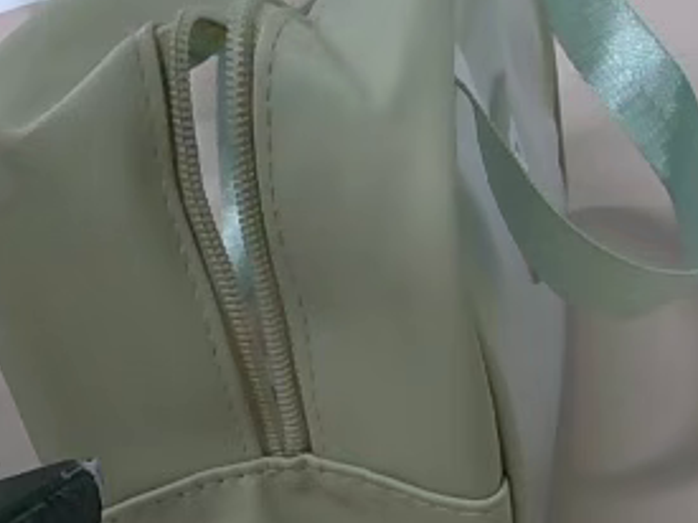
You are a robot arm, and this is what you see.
How far away does the surface at (x=280, y=364) sit from the point where this was shot? I need it in inches.
7 inches.

Guess how far the surface at (x=463, y=242) is from the lens. I need it in inches.
7 inches.

Estimate how far from the lens the surface at (x=498, y=181) is. I need it in inches.
8 inches.

depth of the surface at (x=318, y=272)
I need it in inches.
7 inches.

Compute the depth of the surface at (x=381, y=31) in camera coordinates. I need it in inches.
7 inches.

How far from the camera would you say the surface at (x=343, y=521) is? I need it in inches.
8 inches.

